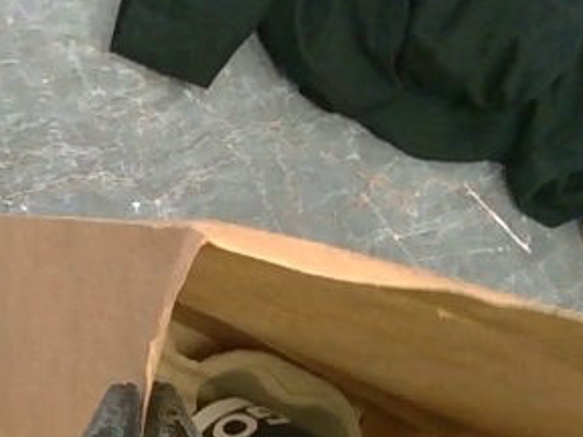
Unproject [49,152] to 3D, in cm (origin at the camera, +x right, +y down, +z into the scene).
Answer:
(-12.9, -3.5, 45.5)

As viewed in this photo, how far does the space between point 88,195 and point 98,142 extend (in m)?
0.031

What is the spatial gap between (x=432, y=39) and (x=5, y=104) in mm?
261

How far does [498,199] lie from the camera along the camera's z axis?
0.635 metres

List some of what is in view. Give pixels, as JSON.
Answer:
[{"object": "pale pulp carrier", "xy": [274, 387]}]

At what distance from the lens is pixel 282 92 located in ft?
1.818

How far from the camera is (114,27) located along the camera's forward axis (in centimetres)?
49.2

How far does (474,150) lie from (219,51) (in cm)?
20.1

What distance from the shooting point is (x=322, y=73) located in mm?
538

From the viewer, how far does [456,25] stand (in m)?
0.561

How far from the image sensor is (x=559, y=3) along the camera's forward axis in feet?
1.932

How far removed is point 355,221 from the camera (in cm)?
55.8

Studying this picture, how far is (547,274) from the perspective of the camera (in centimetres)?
64.1

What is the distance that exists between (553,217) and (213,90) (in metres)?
0.267

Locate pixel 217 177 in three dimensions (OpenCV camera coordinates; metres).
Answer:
(-0.044, -0.023, 0.511)
